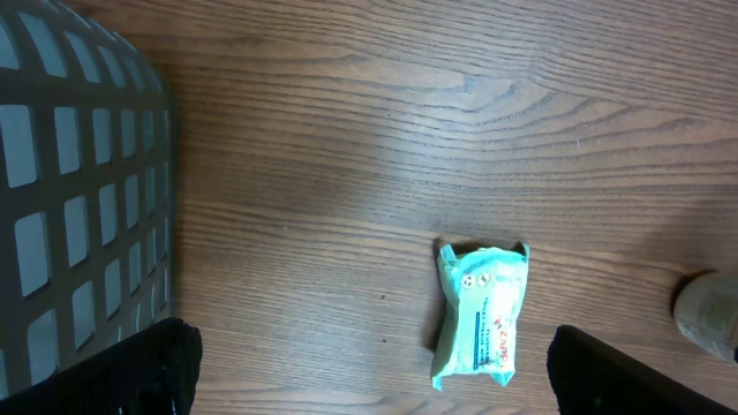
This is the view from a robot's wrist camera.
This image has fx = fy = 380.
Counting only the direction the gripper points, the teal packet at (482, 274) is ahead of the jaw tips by 164 mm.
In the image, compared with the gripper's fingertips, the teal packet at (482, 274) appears higher.
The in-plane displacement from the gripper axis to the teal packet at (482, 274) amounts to 86 mm right and 99 mm down.
